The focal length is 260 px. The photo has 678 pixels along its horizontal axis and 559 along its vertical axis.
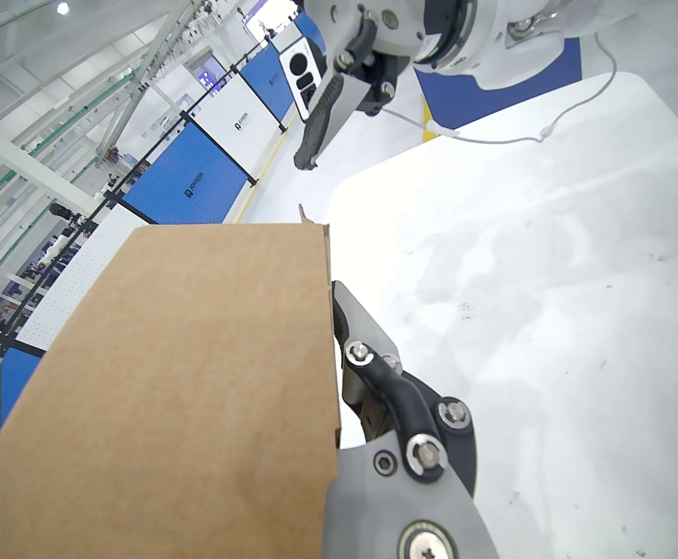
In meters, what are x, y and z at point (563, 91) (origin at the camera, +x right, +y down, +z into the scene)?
(0.396, -0.332, 0.386)

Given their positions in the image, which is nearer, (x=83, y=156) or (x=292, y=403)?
(x=292, y=403)

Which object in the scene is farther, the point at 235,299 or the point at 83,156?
the point at 83,156

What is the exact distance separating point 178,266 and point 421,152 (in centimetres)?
57.6

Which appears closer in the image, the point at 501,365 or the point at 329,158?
the point at 501,365

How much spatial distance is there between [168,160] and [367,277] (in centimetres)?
321.0

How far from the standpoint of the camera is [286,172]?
3.05 m

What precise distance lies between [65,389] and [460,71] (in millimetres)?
291

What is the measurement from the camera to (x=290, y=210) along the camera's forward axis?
2.43 meters

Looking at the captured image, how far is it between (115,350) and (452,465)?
0.304 feet

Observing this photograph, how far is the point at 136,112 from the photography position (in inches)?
187.14

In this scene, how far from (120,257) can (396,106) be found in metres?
2.83

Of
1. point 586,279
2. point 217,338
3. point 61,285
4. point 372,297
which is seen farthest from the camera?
point 61,285

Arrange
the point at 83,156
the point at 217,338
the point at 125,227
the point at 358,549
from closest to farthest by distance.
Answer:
the point at 358,549 → the point at 217,338 → the point at 125,227 → the point at 83,156

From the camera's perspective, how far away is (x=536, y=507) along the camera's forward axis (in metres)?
0.19

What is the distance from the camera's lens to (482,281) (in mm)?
319

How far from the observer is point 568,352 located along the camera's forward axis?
9.15 inches

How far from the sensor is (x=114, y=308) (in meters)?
0.07

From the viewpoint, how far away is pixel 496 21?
151 mm

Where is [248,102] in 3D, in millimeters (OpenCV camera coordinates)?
(-1216, -2746, 3670)

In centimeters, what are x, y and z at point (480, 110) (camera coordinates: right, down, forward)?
(71.6, -83.7, 115.2)

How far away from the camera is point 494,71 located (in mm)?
199

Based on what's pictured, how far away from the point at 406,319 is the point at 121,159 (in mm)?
6643
